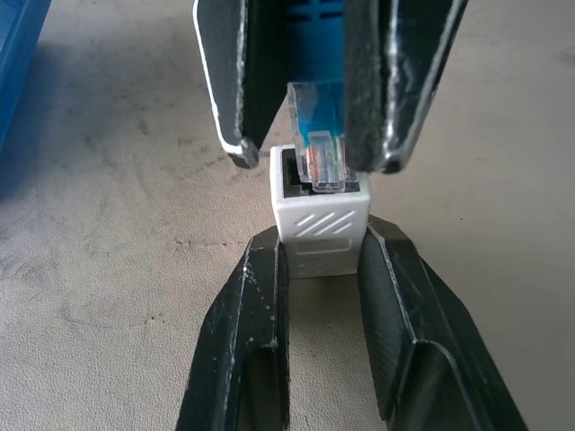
Which one is deeper in the image, the point at (17, 284) or the point at (35, 417)? Format: JSON Answer: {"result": "point at (17, 284)"}
Point to the white coupler, then give the depth in millimetres. Format: JSON Answer: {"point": [321, 224], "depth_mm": 79}
